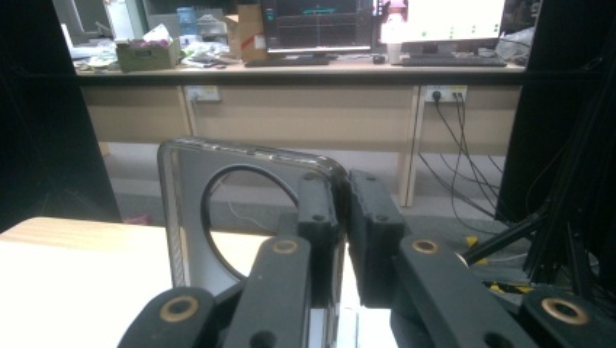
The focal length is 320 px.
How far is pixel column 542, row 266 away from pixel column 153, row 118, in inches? 77.1 inches
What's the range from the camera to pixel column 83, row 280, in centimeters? 42.7 centimeters
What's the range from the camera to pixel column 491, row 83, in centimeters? 107.3 centimeters
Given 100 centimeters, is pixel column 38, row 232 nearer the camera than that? yes
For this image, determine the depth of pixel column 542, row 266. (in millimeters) 1167 millimeters
